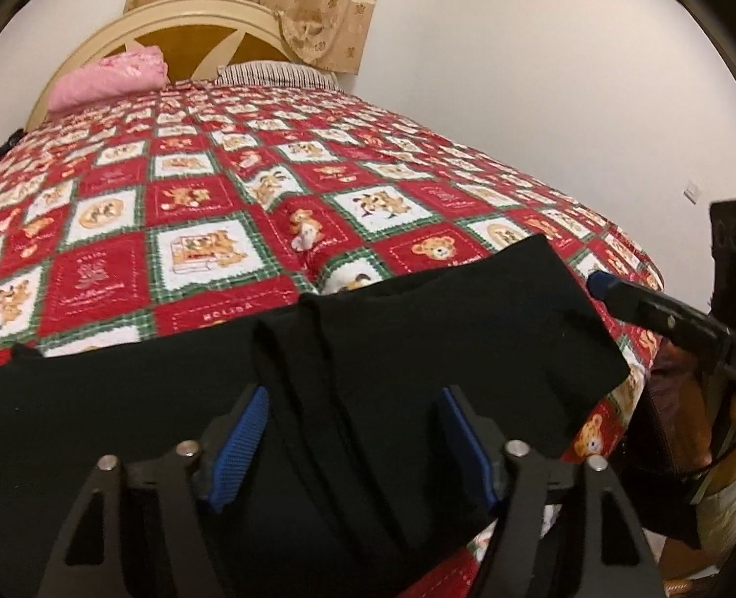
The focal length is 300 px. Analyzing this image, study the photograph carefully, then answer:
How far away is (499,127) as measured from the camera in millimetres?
1393

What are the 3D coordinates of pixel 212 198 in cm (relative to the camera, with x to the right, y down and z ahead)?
(-14.8, -9.9, 25.0)

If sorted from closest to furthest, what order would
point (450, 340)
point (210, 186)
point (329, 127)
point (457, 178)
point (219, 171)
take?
point (450, 340) < point (210, 186) < point (219, 171) < point (457, 178) < point (329, 127)

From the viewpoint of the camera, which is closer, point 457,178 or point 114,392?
point 114,392

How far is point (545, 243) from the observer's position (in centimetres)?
20.3

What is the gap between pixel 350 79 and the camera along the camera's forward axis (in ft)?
5.220

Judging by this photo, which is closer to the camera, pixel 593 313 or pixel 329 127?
pixel 593 313

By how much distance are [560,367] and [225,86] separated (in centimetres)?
137.0

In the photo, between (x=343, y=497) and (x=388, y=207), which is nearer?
(x=343, y=497)

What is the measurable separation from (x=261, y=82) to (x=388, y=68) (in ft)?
3.388

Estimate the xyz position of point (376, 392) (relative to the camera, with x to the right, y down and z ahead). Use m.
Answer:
(0.004, 0.038, 0.117)

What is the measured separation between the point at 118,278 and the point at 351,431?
184mm

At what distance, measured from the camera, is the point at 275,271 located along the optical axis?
0.199m

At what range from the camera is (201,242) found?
0.202 m

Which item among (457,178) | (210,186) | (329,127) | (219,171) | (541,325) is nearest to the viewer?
(541,325)

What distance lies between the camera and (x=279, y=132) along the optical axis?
444 millimetres

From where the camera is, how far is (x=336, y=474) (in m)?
0.097

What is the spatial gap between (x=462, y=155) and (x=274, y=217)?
24.43 inches

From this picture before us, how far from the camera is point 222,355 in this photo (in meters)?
0.120

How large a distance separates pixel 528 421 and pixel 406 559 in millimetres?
90

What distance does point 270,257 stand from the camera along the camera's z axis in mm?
208

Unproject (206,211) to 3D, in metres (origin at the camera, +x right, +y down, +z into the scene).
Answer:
(-0.144, -0.080, 0.232)

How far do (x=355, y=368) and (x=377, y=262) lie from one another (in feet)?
0.364
